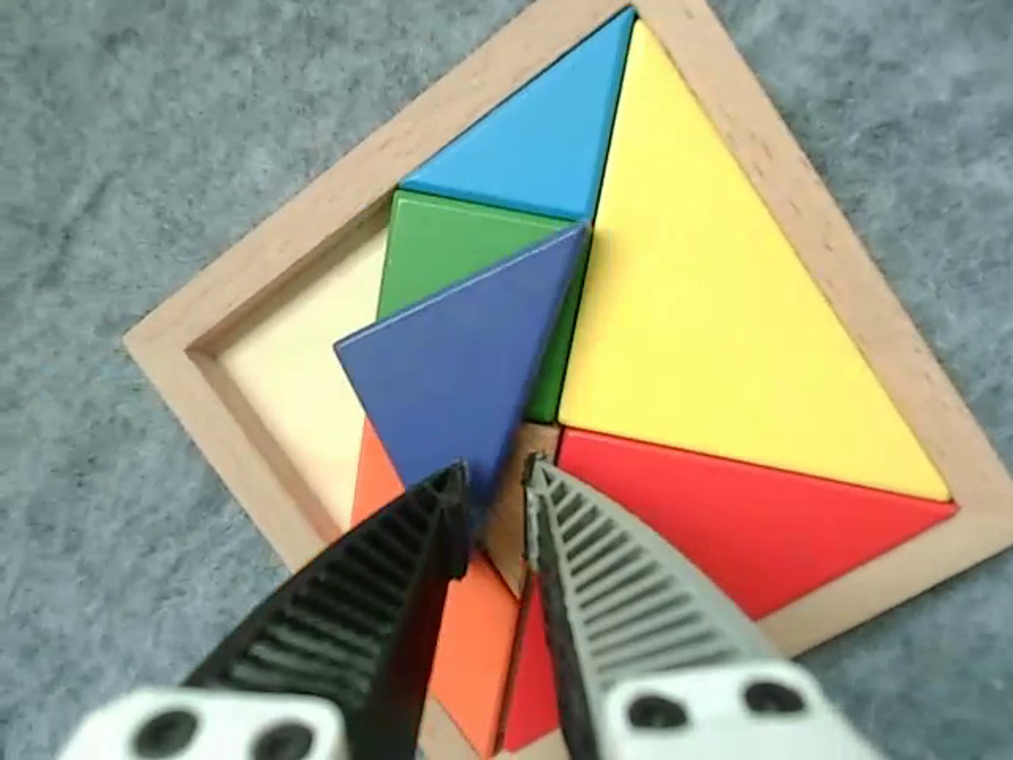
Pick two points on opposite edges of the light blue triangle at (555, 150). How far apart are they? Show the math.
True span ≈ 2.2 cm
Endpoints: (513, 96), (594, 199)
Apparent span = √((594 − 513)² + (199 − 96)²) = 131 px
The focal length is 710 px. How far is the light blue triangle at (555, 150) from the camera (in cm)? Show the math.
Depth = focal length × true span / apparent span = 710 × 2.2 / 131 = 11.9 cm
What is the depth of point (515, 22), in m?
0.12
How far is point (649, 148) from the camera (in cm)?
11.8
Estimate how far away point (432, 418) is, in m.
0.12
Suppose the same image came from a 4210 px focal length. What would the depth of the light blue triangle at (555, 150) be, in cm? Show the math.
Depth = focal length × true span / apparent span = 4210 × 2.2 / 131 = 70.7 cm
